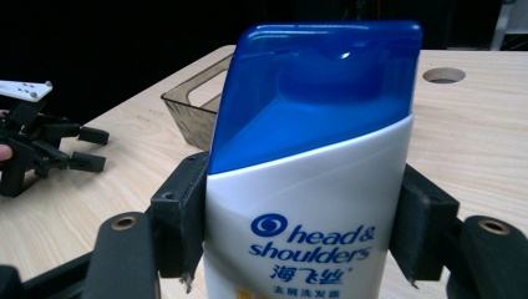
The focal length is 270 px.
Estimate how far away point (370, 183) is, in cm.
6.8
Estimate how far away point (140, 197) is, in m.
0.32
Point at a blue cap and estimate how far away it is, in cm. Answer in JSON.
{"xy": [319, 85], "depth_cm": 6.3}
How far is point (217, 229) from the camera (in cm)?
7.9
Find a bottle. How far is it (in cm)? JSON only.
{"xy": [313, 135], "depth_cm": 6.6}
